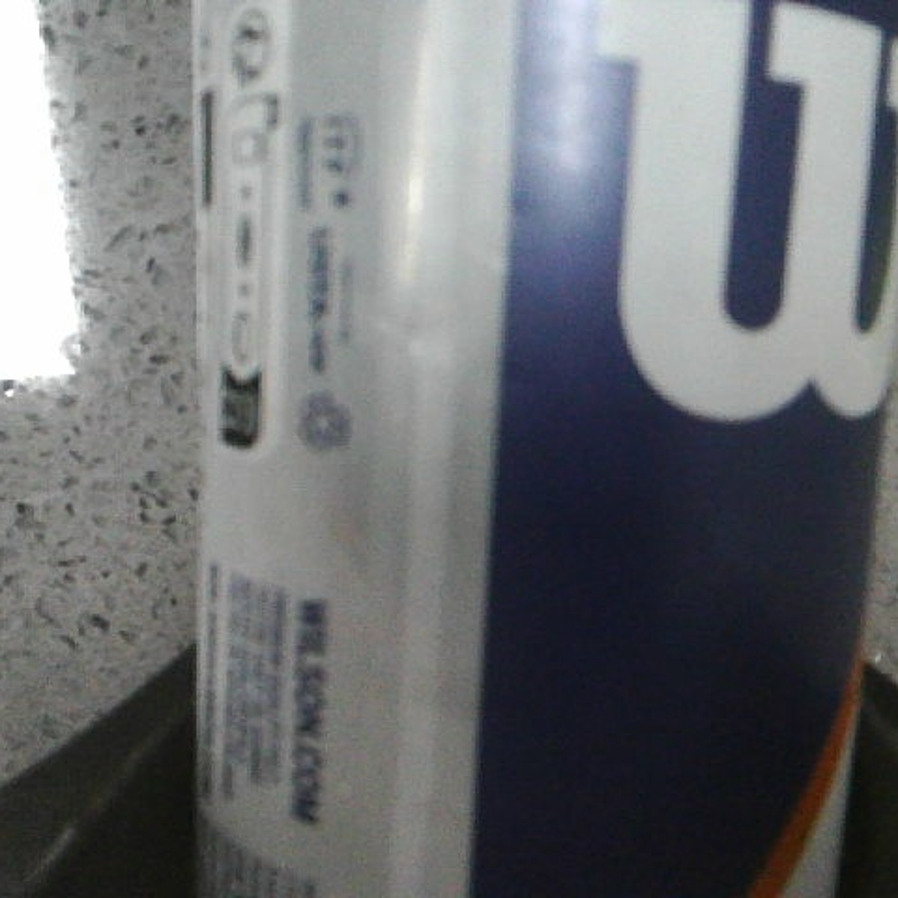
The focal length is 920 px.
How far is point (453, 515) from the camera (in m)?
0.07
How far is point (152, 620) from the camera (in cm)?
14.7
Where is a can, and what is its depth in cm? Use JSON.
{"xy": [550, 266], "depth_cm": 7.0}
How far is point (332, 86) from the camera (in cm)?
7.2
